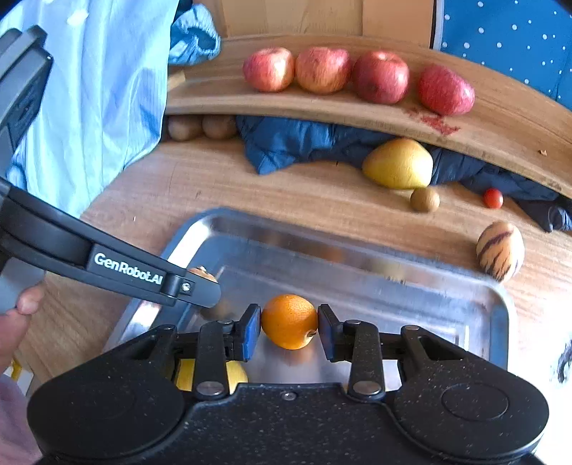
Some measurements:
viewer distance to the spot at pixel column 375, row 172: 25.6 cm.
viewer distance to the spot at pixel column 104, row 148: 29.2 cm.
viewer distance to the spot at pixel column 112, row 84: 25.4 cm.
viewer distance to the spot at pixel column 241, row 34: 30.8 cm.
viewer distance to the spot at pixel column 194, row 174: 30.9 cm.
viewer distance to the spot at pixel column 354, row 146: 27.7 cm.
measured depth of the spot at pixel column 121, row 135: 30.3 cm.
